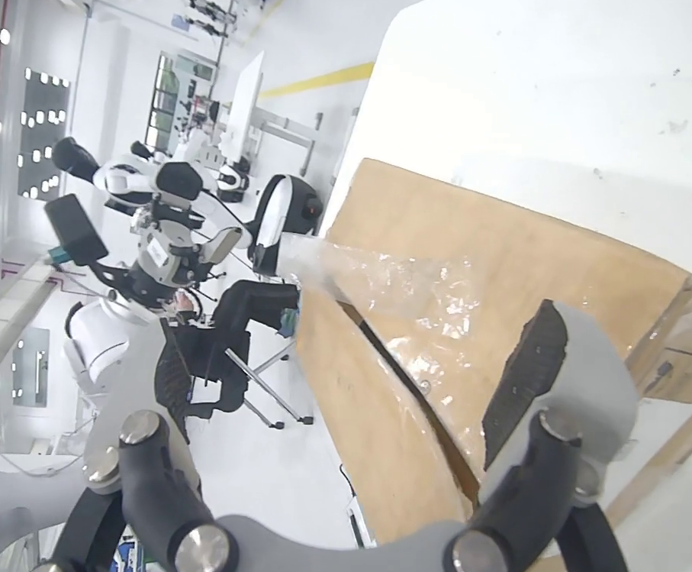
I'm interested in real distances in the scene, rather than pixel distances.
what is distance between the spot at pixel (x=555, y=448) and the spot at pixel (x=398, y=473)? 18.9 cm
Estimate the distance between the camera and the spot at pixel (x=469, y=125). 48.5 cm
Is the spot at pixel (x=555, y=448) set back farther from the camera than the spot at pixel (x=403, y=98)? No
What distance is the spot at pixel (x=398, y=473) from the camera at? 23.5 cm
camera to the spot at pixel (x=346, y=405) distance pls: 31.5 cm
